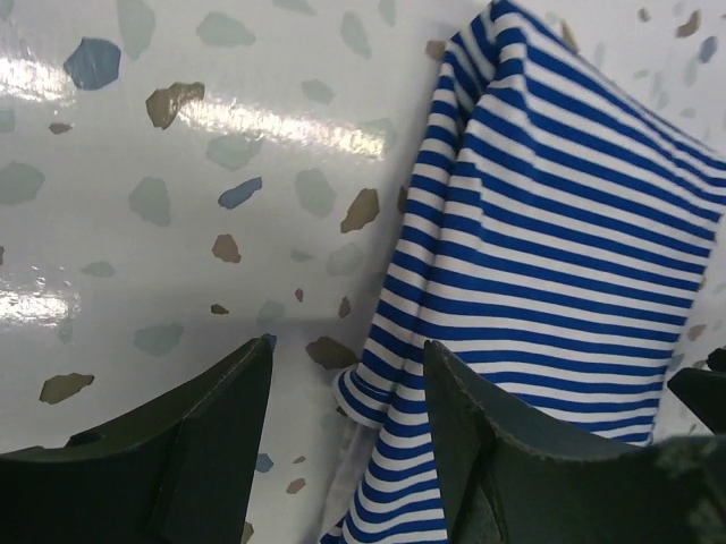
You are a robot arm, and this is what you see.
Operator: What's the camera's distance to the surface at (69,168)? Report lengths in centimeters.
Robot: 12.8 centimeters
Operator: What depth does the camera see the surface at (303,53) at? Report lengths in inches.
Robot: 5.9 inches
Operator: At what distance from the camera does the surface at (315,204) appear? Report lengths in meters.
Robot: 0.163 meters
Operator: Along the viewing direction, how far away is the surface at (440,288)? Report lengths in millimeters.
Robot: 162 millimeters
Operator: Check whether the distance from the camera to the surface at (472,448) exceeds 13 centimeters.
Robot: No
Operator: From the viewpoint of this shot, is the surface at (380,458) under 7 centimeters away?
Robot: No
